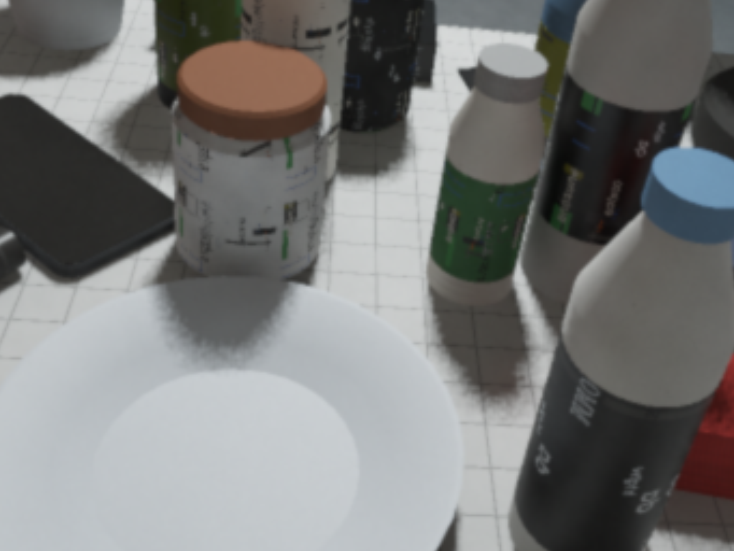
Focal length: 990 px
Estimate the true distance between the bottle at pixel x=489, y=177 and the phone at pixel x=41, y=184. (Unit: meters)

0.232 m.

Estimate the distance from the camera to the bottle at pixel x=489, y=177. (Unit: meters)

0.433 m.

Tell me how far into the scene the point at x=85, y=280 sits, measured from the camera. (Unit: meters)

0.473 m.

